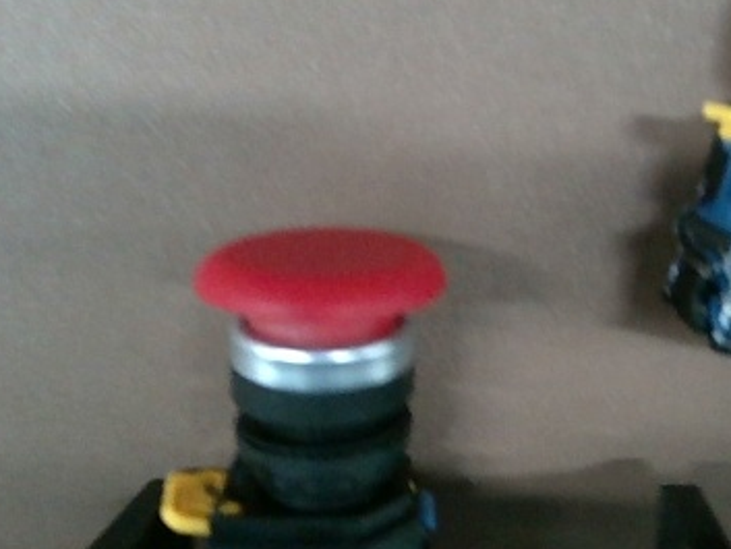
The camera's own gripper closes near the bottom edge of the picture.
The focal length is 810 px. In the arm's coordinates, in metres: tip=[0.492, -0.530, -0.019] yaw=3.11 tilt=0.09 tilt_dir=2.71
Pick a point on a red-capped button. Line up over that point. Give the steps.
Red-capped button: at (311, 289)
Where the gripper would land: (426, 534)
Error right in the image ≈ -0.015 m
Error up in the image ≈ 0.060 m
Image right, in the arm's axes = (cos(yaw), sin(yaw)) = (cos(3.11), sin(3.11)) = (-1.000, 0.032)
Image up, in the arm's axes = (-sin(yaw), cos(yaw)) = (-0.032, -1.000)
Move = error right * image right + error up * image up = -0.015 * (-1.000, 0.032) + 0.060 * (-0.032, -1.000) = (0.013, -0.060) m
Target = tip + move = (0.492, -0.530) + (0.013, -0.060) = (0.505, -0.590) m
Distance to move = sqrt(0.013^2 + (-0.060)^2) = 0.061 m
Already lined up (within 0.02 m)? 0.061 >= 0.02, so no
